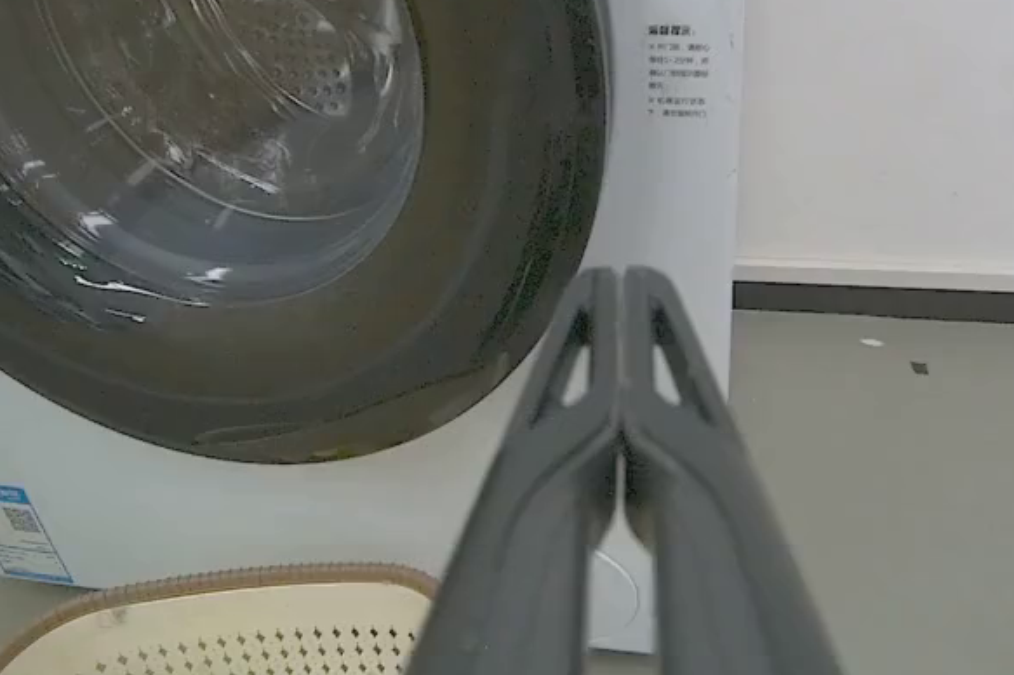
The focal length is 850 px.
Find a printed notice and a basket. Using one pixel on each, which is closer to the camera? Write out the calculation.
Printed notice: pixel (682, 58), depth: about 40.7 cm
Basket: pixel (287, 637), depth: about 56.1 cm
Depths: 40.7 < 56.1
Closer to the camera: printed notice
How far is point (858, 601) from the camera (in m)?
0.698
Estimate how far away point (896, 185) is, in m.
0.975
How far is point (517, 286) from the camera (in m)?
0.436
